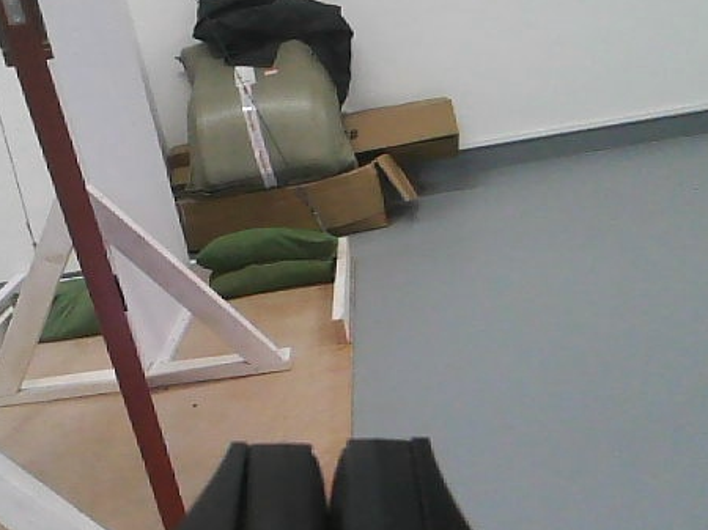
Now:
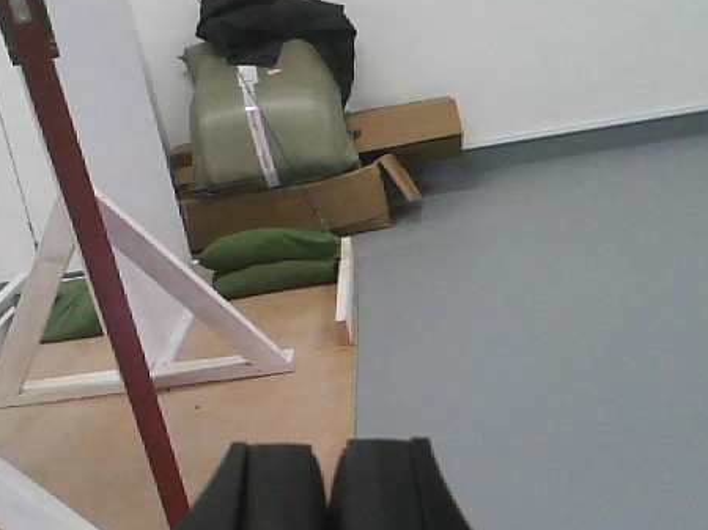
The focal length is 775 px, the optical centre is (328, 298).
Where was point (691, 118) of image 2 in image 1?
[686, 118]
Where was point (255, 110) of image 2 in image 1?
[252, 111]
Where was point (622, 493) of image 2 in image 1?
[615, 488]
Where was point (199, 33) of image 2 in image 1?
[196, 34]
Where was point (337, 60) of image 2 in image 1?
[334, 61]
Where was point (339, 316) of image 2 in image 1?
[335, 315]
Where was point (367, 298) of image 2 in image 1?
[364, 297]
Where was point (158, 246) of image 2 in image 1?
[156, 246]
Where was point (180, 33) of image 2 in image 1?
[177, 34]
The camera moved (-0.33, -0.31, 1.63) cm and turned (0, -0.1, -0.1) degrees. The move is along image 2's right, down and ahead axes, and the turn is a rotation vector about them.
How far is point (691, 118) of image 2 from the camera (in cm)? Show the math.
In image 1: (686, 118)
Lens distortion: small
Corrected for the turn = (686, 118) rotated by (0, 0.1, 0.1) degrees = (688, 118)
Shift in x = 688 - 691 = -3 px, too small to triangulate
Estimated depth ≈ 332.0 cm
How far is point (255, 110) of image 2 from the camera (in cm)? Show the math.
In image 1: (252, 111)
Lens distortion: small
Corrected for the turn = (252, 111) rotated by (0, 0.1, 0.1) degrees = (254, 111)
Shift in x = 254 - 255 = -1 px, too small to triangulate
Estimated depth ≈ 285.5 cm
